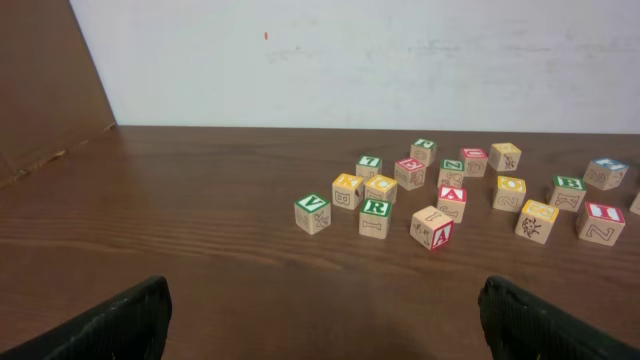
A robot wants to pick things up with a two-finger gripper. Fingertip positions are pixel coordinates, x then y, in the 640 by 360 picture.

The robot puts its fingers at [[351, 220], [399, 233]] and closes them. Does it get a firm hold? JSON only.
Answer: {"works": true}

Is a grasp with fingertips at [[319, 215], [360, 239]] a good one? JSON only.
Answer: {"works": false, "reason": "slips"}

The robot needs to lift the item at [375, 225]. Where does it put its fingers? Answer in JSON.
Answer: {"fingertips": [[352, 219], [398, 229]]}

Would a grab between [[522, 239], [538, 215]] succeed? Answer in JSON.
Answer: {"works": true}

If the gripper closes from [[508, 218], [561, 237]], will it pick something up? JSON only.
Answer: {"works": true}

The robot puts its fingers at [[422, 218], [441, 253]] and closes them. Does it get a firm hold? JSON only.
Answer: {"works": true}

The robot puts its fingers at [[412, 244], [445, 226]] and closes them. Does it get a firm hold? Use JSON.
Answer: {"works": true}

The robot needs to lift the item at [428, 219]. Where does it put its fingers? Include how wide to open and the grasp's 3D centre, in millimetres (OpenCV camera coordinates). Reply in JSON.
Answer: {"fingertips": [[405, 245], [455, 227]], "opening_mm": 65, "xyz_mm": [115, 58, 341]}

